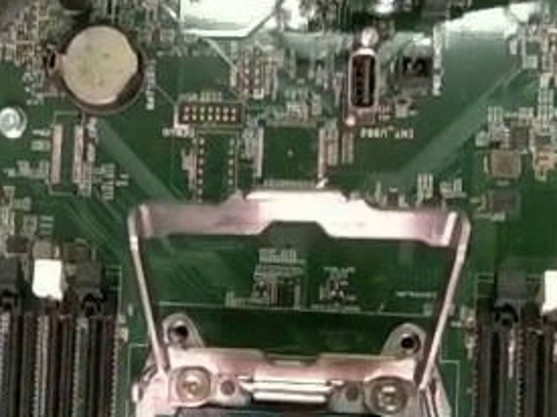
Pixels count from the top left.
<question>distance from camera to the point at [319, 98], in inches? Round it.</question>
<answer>8 inches</answer>
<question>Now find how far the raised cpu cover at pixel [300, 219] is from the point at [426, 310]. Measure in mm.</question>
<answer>66 millimetres</answer>
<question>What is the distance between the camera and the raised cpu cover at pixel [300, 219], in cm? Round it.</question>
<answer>14 centimetres</answer>
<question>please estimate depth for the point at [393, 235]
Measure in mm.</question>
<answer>144 millimetres</answer>
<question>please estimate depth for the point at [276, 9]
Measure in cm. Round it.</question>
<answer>20 centimetres</answer>
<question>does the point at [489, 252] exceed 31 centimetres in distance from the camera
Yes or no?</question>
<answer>no</answer>
